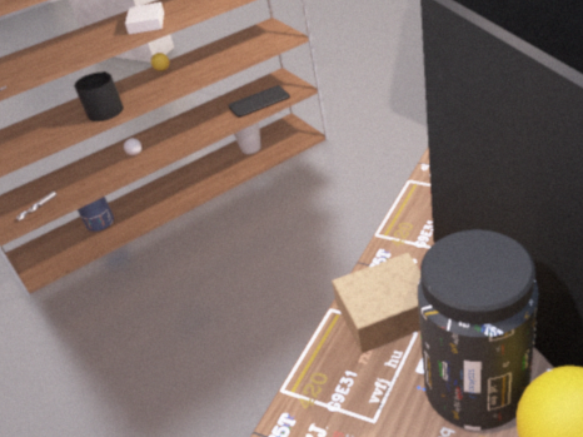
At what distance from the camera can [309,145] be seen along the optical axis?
184.8cm

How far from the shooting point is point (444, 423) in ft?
1.45

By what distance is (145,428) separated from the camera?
126.8cm

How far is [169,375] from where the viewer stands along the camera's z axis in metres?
1.35

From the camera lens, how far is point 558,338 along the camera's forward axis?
17.14 inches

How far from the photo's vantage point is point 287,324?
139.2 cm

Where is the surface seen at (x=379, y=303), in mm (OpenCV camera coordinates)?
(64, 62, 492)

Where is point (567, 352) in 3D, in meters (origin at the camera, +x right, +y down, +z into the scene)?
(0.180, 0.088, 0.431)

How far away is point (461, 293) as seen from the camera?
36.7 centimetres

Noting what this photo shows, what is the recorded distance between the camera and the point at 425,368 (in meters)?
0.43

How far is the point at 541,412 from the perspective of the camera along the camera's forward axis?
371 millimetres
